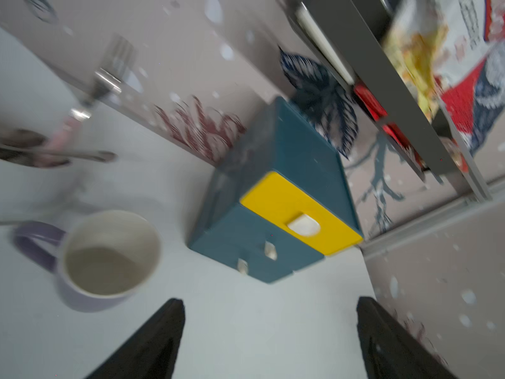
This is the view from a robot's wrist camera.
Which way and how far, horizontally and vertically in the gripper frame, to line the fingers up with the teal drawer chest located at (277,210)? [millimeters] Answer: right 8 millimeters, down 68 millimeters
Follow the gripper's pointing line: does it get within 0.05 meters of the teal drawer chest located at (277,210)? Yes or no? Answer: no
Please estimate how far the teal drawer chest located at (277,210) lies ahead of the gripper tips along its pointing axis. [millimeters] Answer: 177 millimeters
